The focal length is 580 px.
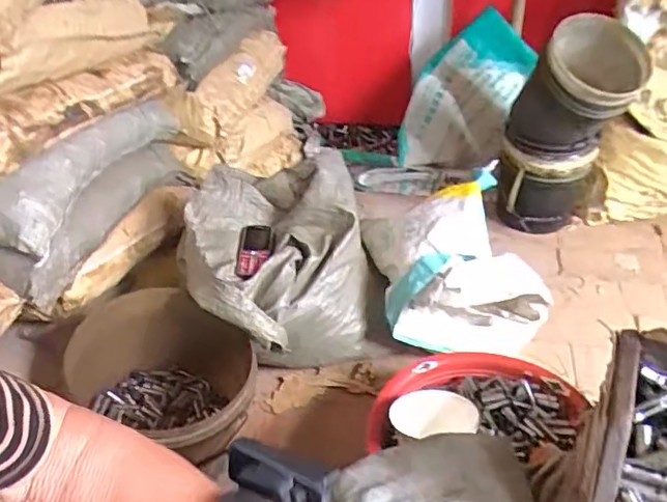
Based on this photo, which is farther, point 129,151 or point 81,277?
point 129,151

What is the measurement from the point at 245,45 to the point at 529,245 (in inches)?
33.90

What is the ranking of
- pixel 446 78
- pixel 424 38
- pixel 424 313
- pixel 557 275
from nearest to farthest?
pixel 424 313
pixel 557 275
pixel 446 78
pixel 424 38

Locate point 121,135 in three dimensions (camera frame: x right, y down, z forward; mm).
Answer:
(-372, -203, 1019)

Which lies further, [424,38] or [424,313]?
[424,38]

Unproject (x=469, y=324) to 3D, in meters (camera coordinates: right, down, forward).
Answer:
(0.276, 0.148, 1.174)

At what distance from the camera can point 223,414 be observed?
0.832 m

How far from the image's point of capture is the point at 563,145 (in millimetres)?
1308

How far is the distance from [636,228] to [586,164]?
11.10 inches

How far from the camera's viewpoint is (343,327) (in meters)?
1.042

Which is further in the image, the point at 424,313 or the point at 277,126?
the point at 277,126

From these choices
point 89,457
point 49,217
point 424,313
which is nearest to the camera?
point 89,457

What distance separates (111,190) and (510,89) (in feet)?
3.542

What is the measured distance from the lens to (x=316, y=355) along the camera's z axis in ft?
3.460

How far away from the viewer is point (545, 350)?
1.175 meters

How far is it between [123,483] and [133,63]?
2.802 feet

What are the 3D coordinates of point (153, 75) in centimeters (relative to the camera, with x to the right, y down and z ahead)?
(-33.1, -32.4, 106.9)

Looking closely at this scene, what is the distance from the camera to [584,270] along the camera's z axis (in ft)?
4.473

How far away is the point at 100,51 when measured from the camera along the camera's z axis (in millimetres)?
903

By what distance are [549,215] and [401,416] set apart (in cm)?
82.9

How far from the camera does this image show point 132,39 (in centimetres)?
95.6

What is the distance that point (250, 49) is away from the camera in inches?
53.99

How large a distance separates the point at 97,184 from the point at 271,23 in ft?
2.169
